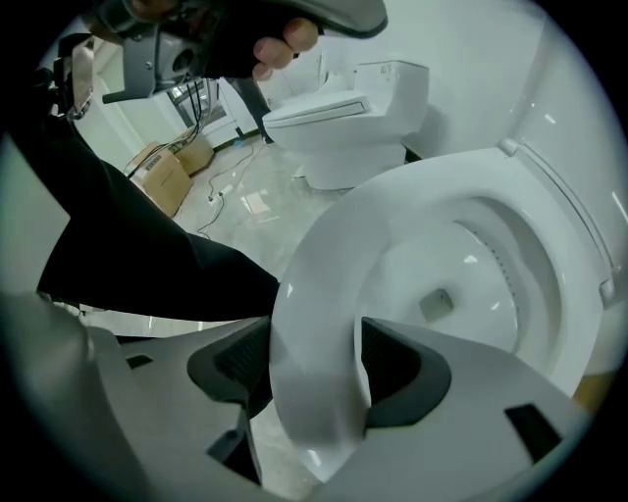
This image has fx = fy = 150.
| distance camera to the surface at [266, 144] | 137.6 centimeters |
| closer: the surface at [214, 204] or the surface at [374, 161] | the surface at [374, 161] |
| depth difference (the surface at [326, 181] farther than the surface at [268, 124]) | 26.6 centimeters |
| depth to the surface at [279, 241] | 69.6 centimeters |
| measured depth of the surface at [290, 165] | 101.8 centimeters |
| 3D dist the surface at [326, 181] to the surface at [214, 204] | 89.2 centimeters |
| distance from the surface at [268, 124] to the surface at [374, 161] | 50.6 centimeters |
